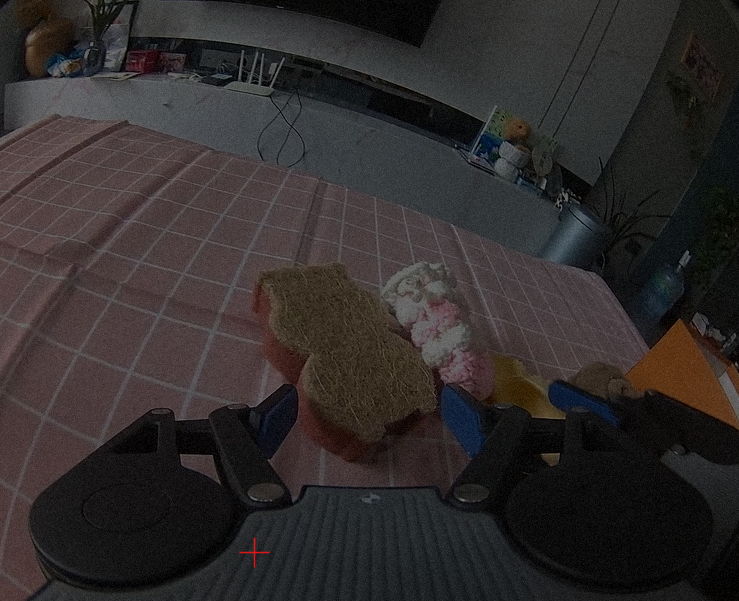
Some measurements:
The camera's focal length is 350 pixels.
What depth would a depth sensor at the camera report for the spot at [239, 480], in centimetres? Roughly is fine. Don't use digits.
Six centimetres.
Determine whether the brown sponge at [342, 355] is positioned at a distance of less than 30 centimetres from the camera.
Yes.
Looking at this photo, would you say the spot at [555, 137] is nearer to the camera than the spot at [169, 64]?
No.
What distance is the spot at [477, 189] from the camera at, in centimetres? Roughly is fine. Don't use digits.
One hundred forty-one centimetres.
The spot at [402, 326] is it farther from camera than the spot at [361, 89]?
No.
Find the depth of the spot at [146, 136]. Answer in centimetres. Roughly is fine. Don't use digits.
Thirty-eight centimetres.
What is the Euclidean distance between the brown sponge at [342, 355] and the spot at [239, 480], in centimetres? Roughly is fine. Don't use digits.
Twelve centimetres.
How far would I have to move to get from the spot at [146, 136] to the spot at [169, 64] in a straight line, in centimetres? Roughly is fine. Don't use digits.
One hundred thirty-six centimetres.
